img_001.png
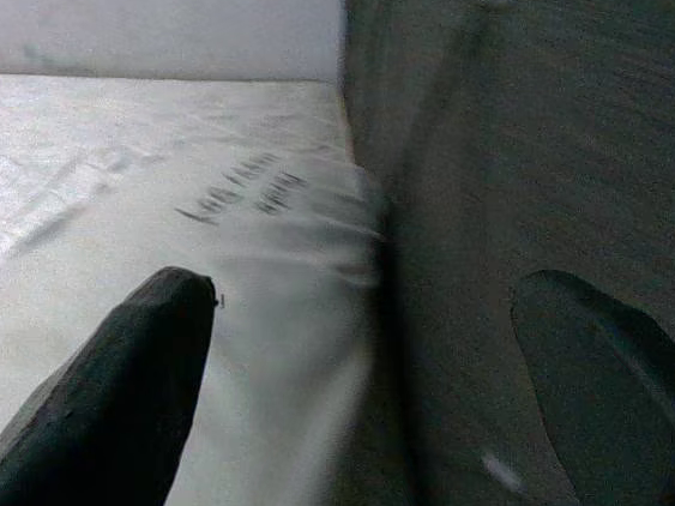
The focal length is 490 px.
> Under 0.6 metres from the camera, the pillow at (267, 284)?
Yep
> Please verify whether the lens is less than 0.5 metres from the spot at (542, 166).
Yep
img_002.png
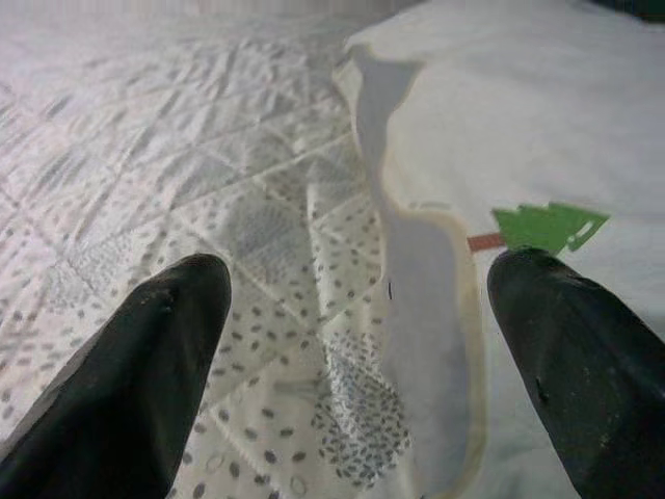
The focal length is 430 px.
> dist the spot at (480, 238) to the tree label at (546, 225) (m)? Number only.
0.030
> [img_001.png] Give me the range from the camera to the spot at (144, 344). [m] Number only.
0.070
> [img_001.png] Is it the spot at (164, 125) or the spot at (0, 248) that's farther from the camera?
spot at (164, 125)
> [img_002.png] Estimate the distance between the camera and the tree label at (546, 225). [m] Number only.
0.197
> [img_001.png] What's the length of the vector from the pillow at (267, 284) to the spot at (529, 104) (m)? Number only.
0.178
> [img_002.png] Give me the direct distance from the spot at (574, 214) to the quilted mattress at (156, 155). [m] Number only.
0.445
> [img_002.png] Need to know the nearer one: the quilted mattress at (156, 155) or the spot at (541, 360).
spot at (541, 360)
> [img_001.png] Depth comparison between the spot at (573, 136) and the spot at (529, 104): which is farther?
spot at (529, 104)
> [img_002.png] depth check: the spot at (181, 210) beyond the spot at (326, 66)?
Nope
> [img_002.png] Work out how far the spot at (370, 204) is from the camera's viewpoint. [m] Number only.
0.446
